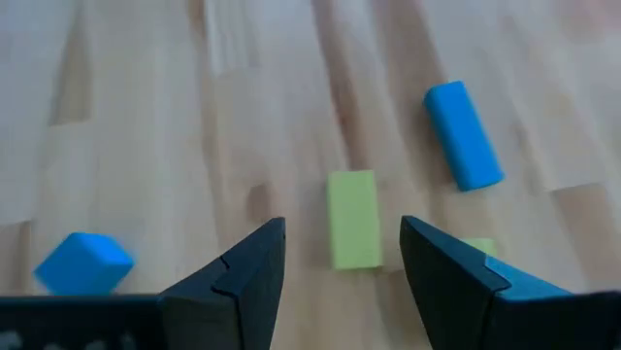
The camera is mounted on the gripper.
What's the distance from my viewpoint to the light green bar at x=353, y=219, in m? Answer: About 0.197 meters from the camera.
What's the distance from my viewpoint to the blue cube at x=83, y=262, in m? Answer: About 0.176 meters from the camera.
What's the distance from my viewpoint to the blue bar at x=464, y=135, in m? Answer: About 0.207 meters from the camera.
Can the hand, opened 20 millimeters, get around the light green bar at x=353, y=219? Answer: no
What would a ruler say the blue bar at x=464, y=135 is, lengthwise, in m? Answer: My estimate is 0.075 meters.
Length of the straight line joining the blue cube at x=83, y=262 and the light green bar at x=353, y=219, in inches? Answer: ~6.2 inches
